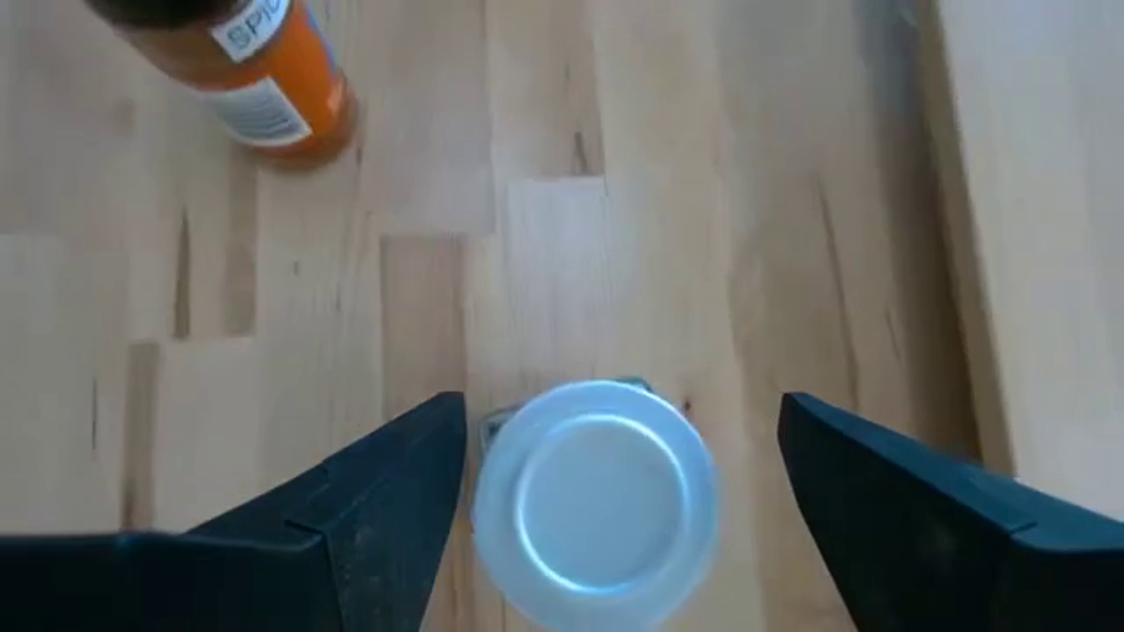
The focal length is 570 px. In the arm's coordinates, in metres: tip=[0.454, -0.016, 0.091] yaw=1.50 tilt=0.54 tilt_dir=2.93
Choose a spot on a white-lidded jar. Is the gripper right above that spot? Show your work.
White-lidded jar: at (594, 502)
Going straight down, the gripper lands at: (626, 415)
Offset right in the picture ≈ -0.008 m
Offset up in the picture ≈ -0.015 m
Picture right, in the arm's axes = (cos(yaw), sin(yaw)) = (cos(1.50), sin(1.50)) = (0.071, 0.997)
Picture up, in the arm's axes = (-sin(yaw), cos(yaw)) = (-0.997, 0.071)
Move = offset right × picture right + offset up × picture up = -0.008 × (0.071, 0.997) + (-0.015) × (-0.997, 0.071) = (0.014, -0.009) m
Target = tip + move = (0.454, -0.016) + (0.014, -0.009) = (0.468, -0.025) m
Length of the move = √(0.014² + (-0.009)²) = 0.017 m
Lined up (within 0.02 m)? 0.017 < 0.02, so yes
